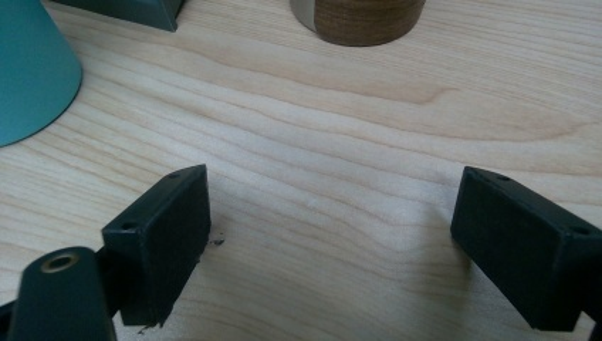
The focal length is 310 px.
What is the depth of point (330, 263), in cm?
9.8
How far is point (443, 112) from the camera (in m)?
0.124
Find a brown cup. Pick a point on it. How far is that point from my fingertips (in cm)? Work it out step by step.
Where the fingertips would meet: pixel (324, 188), depth ≈ 11.2 cm
Brown cup: pixel (352, 23), depth ≈ 12.9 cm
Ahead = object depth − fingertip depth = 12.9 − 11.2 = 1.7 cm
Right of the fingertips ≈ 1.3 cm
Down from the fingertips ≈ -6.8 cm
Distance = √(ahead² + right² + down²) = √(1.7² + 1.3² + (-6.8)²) = 7.1 cm
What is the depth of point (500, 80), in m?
0.132
